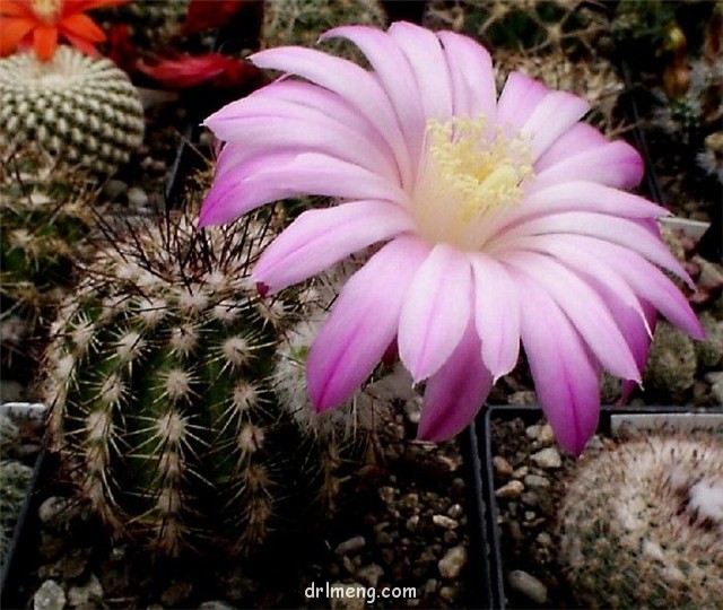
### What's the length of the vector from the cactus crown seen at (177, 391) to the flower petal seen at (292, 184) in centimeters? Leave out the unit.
5.0

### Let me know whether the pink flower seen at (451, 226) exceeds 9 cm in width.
no

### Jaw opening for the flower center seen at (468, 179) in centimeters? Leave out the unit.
2.1

